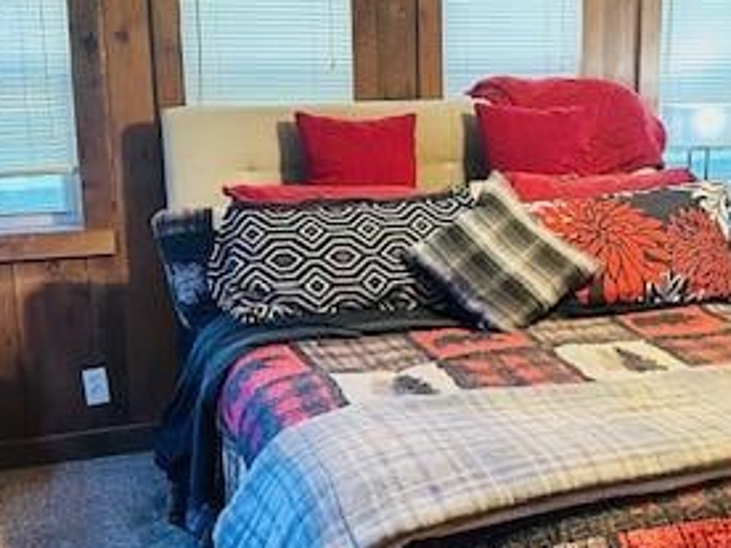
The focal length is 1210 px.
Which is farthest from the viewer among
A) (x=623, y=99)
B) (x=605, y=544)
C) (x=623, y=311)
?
(x=623, y=99)

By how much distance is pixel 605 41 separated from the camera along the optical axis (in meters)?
4.32

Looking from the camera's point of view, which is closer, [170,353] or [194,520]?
[194,520]

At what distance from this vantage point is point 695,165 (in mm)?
4507

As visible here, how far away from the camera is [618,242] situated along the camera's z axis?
3.32 m

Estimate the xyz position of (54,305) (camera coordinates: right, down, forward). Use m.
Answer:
(-0.98, 0.10, 4.05)

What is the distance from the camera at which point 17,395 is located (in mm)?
4070

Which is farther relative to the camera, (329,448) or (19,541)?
(19,541)

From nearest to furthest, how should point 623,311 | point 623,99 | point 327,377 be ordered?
point 327,377
point 623,311
point 623,99

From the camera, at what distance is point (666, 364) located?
278 centimetres

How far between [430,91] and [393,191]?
729 millimetres

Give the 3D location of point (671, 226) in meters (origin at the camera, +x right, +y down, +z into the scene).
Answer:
(0.88, -0.14, 3.40)

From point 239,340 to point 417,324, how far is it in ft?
1.49

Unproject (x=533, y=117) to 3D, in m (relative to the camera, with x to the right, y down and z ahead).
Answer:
(0.53, -0.50, 3.80)

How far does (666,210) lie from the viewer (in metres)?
3.44

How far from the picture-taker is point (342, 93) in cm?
414

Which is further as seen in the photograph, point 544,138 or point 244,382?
point 544,138

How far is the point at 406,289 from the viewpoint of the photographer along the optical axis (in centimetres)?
331

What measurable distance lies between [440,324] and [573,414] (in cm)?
93

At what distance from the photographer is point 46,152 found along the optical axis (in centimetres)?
396

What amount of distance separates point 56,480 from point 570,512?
2.33 metres

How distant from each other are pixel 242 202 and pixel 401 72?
3.11 feet

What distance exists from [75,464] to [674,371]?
2.22 m
